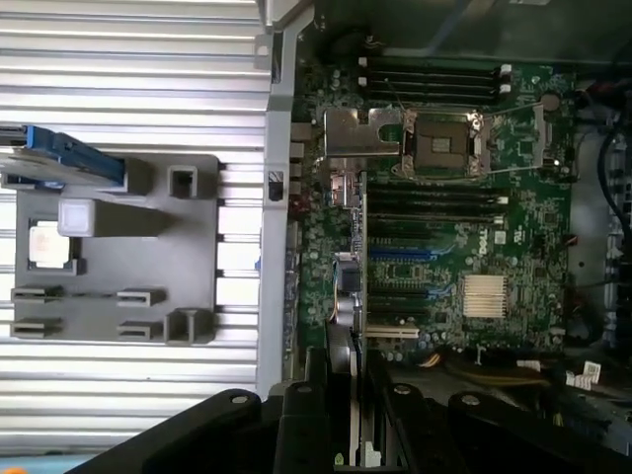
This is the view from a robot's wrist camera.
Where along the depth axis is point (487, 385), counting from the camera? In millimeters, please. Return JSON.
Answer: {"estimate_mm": 350}
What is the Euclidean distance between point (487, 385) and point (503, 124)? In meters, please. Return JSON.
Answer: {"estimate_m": 0.263}
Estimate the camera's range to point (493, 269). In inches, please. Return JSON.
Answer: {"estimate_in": 16.1}
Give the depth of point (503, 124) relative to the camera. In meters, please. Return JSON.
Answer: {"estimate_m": 0.406}
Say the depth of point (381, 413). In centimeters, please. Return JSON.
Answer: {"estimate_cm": 10.5}
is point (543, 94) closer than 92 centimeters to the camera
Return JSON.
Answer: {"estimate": true}
